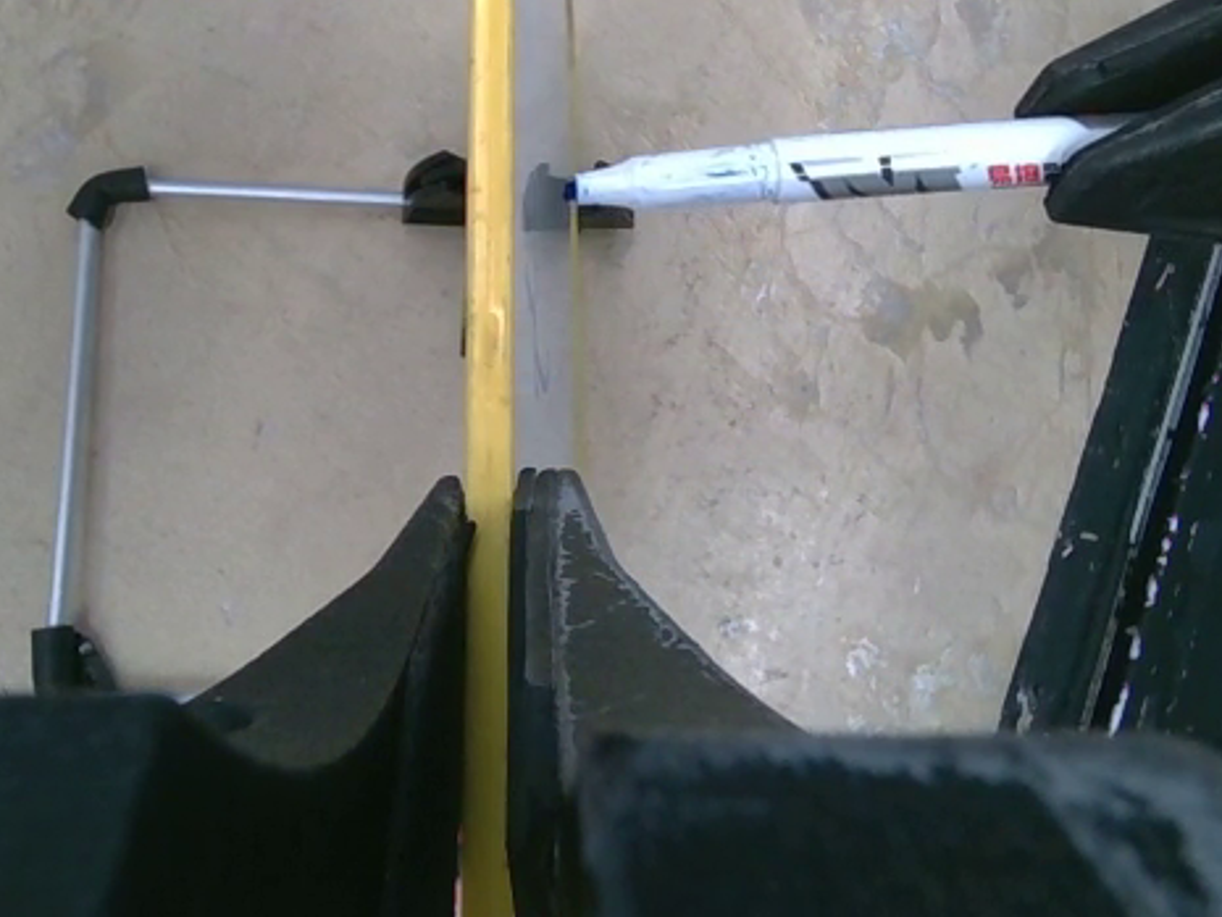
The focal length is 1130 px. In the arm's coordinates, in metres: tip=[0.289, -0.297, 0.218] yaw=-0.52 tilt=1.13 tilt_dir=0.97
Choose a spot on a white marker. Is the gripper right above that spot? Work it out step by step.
White marker: at (978, 153)
Spot straight below the gripper: (428, 570)
Offset right in the image ≈ 0.067 m
Offset up in the image ≈ 0.049 m
Image right, in the arm's axes = (cos(yaw), sin(yaw)) = (cos(-0.52), sin(-0.52)) = (0.868, -0.497)
Image up, in the arm's axes = (-sin(yaw), cos(yaw)) = (0.497, 0.868)
Move = offset right × image right + offset up × image up = 0.067 × (0.868, -0.497) + 0.049 × (0.497, 0.868) = (0.083, 0.009) m
Target = tip + move = (0.289, -0.297) + (0.083, 0.009) = (0.372, -0.288) m
Distance to move = √(0.083² + 0.009²) = 0.083 m
Lined up (within 0.02 m)? 0.083 ≥ 0.02, so no
